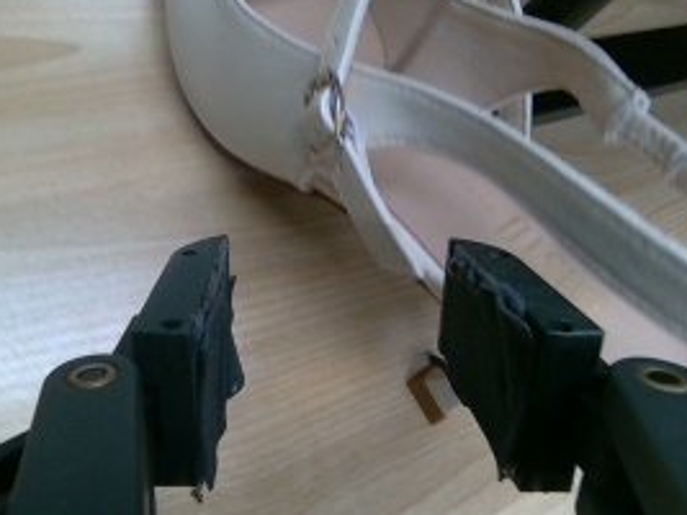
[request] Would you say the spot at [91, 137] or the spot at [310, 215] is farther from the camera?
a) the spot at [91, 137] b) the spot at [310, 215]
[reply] b)
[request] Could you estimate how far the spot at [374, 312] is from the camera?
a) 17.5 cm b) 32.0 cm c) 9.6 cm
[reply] a)
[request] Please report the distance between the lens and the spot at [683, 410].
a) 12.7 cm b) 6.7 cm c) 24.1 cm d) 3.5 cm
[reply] b)
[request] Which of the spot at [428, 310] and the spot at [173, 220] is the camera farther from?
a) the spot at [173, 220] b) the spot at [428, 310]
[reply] b)
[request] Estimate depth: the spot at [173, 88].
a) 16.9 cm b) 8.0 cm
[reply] a)
